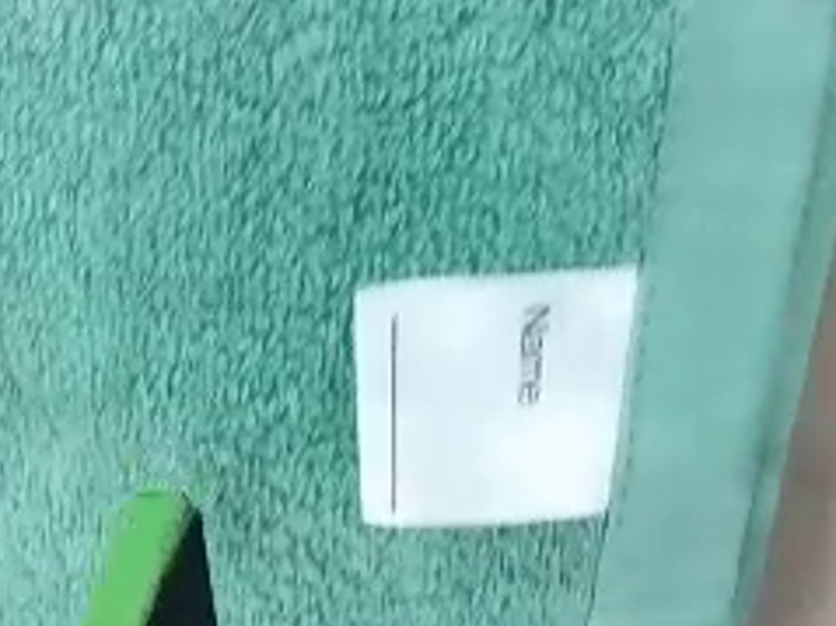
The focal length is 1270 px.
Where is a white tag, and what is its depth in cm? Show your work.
Location: (494, 379)
Opposite edges: (357, 405), (623, 393)
Apparent size = sqrt((623 - 357)**2 + (405 - 393)**2) = 266 px
Real size ~ 3.2 cm
Distance = focal length * real size / apparent size = 1270 * 3.2 / 266 = 15.3 cm
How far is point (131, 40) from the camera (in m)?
0.14
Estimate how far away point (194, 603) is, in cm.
13.3
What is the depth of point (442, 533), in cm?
15.6
